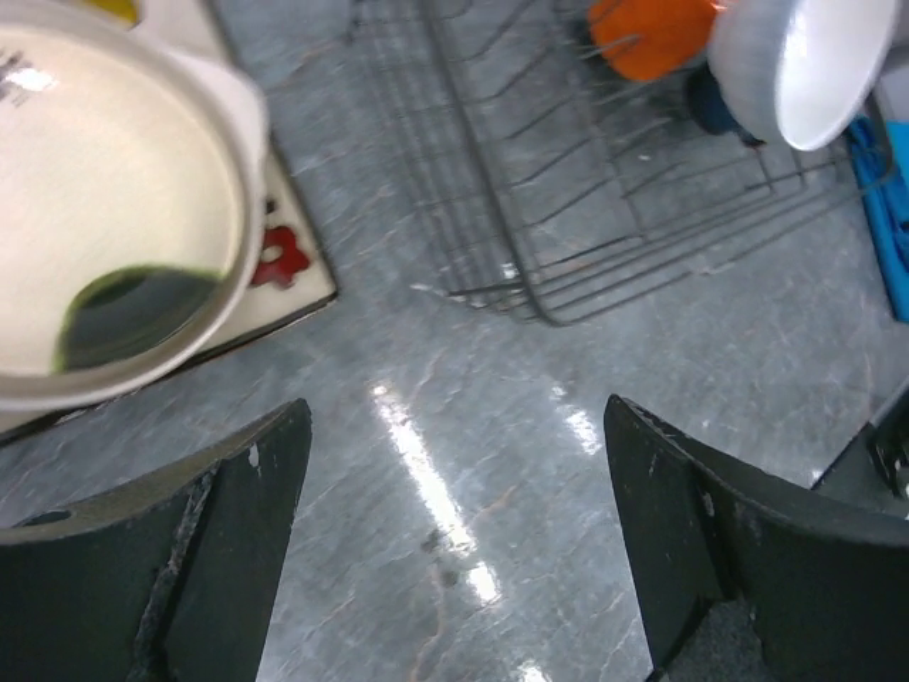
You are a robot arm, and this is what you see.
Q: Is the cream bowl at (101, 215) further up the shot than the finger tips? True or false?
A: True
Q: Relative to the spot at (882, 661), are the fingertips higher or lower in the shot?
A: Higher
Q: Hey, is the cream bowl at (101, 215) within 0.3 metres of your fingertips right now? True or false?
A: True
